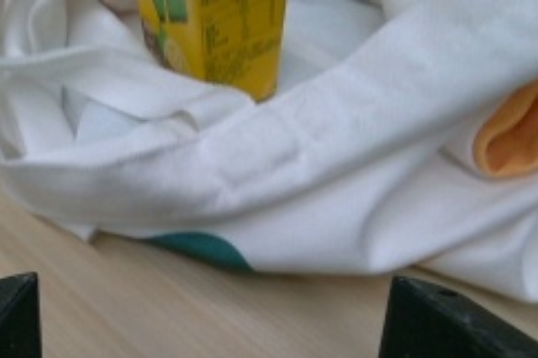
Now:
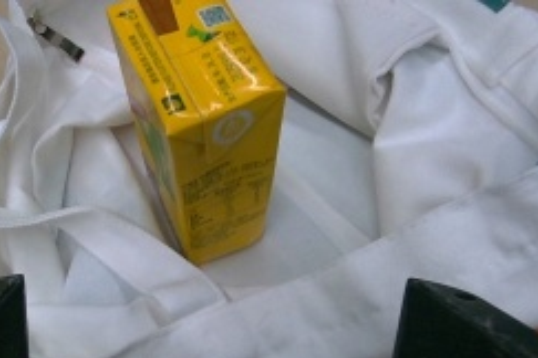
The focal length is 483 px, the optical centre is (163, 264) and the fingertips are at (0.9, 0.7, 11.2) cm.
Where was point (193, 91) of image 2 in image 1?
out of view
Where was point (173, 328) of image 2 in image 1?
[202, 135]
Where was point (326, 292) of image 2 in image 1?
[363, 71]
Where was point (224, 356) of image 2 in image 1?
[262, 154]
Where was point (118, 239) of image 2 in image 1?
[127, 82]
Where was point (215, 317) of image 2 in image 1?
[246, 118]
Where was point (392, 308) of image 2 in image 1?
[437, 65]
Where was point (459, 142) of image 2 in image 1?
out of view
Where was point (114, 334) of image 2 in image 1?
[138, 152]
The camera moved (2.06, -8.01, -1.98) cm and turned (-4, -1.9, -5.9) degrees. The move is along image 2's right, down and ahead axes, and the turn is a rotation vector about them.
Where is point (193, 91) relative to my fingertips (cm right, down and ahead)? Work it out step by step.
Same point in image 1: out of view, so can't triangulate
Depth ~ 15.0 cm
Right of the camera = (x - centre x) * depth / focal length = (193 - 163) * 15.0 / 483 = 0.9 cm
Down from the camera = (y - centre y) * depth / focal length = (91 - 264) * 15.0 / 483 = -5.4 cm
From the fingertips = (right, down, depth) - fingertips = (0.9, -5.4, 15.0) - (0.9, 0.7, 11.2) = (0.0, -6.1, 3.8) cm
Would closing now pinch that exact spot? no
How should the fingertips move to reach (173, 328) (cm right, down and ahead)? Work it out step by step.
Same point in image 1: (202, 135)
Lens distortion: small
With the camera's turn undone = (202, 135) rotated by (4, 1.9, 5.9) degrees = (234, 103)
Shift in y = 103 - 328 = -225 px
Pixels from centre = 103 - 264 = -161 px
Depth = (focal length * move down - pixels from centre * move ahead) / shift = (483 * (-8.01) - (-161) * (-1.98)) / (-225) = (-3868.83 - 318.78) / (-225) = -4187.61 / (-225) = 18.6 cm
Right of the camera = (x - centre x) * depth / focal length = (173 - 163) * 18.6 / 483 = 0.4 cm
Down from the camera = (y - centre y) * depth / focal length = (328 - 264) * 18.6 / 483 = 2.5 cm
From the fingertips = (right, down, depth) - fingertips = (0.4, 2.5, 18.6) - (0.9, 0.7, 11.2) = (-0.5, 1.8, 7.4) cm
Would closing now pinch that exact spot? no
